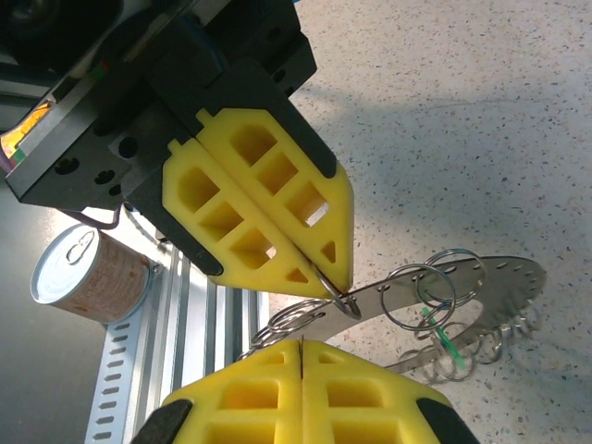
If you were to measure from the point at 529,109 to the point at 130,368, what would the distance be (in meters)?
0.386

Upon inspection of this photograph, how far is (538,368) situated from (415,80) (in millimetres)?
260

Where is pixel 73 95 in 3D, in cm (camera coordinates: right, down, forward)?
(-5.9, -3.4, 9.5)

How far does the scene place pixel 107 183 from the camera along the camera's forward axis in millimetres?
120

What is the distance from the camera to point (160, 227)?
0.341ft

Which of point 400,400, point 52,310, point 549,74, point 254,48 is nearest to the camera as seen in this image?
point 400,400

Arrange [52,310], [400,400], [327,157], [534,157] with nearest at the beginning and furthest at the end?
[400,400]
[327,157]
[534,157]
[52,310]

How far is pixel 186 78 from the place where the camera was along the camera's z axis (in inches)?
3.85

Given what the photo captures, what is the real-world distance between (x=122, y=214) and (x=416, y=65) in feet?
1.160

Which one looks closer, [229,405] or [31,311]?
[229,405]

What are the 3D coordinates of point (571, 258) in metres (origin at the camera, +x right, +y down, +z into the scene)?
(0.167, 0.020, 0.218)

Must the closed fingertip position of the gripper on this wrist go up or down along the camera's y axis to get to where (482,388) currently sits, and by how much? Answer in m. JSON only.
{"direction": "down", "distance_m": 0.058}

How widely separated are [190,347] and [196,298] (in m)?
0.042

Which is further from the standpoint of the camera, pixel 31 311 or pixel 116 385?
pixel 31 311

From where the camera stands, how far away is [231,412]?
6.0 centimetres

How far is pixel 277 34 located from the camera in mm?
125

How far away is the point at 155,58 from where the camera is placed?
0.097m

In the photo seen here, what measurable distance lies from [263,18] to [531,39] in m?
0.307

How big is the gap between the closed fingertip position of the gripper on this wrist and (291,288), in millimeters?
22

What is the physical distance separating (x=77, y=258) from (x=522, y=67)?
406mm

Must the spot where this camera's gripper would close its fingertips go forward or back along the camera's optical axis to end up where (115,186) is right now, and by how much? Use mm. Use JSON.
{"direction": "forward", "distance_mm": 32}

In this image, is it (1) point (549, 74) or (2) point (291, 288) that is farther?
(1) point (549, 74)

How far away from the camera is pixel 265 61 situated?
5.19 inches

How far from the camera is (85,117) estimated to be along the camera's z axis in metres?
0.097

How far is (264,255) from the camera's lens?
0.113 metres

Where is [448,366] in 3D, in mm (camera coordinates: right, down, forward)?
(90, 85, 216)

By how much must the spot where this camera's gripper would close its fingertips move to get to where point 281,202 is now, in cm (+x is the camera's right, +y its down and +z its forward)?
(-0.6, -4.1, 1.0)
